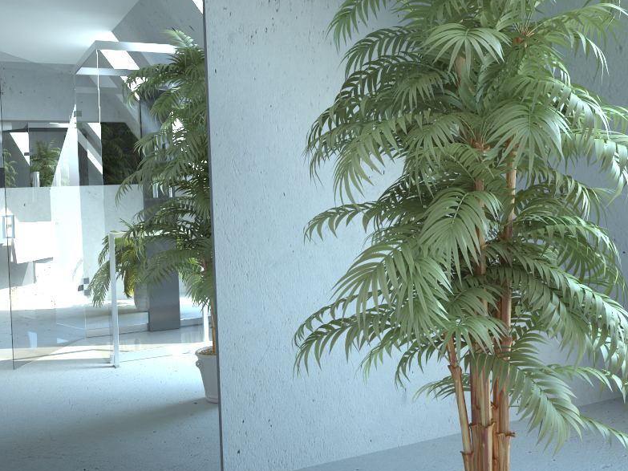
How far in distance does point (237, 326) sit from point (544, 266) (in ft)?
4.35

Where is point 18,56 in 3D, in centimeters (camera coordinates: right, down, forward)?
(-97, -59, 231)

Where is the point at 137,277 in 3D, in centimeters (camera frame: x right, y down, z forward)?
(-63, 15, 252)

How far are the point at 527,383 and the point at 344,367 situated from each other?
132 centimetres

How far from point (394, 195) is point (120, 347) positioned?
44.9 inches

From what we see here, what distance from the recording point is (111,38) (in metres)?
2.44

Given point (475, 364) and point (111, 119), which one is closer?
point (475, 364)

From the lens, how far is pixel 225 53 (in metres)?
2.61

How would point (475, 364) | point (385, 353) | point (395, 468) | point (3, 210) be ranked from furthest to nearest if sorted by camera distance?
point (385, 353), point (395, 468), point (3, 210), point (475, 364)

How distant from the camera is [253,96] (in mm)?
2670

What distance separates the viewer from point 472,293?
166cm

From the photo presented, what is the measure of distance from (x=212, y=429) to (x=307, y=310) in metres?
0.57

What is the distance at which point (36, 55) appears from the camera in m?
2.34

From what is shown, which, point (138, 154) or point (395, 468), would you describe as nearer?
point (138, 154)

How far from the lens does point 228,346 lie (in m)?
2.67

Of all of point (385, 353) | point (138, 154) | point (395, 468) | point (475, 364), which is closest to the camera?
point (475, 364)

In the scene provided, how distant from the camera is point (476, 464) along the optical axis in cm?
192

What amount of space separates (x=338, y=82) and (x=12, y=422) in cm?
171

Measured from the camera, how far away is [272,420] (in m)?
2.76

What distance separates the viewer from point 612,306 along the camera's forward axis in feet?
5.27

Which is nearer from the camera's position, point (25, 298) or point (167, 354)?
point (25, 298)

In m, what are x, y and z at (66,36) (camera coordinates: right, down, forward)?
(-0.84, -0.67, 2.38)

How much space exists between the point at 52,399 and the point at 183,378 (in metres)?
0.45
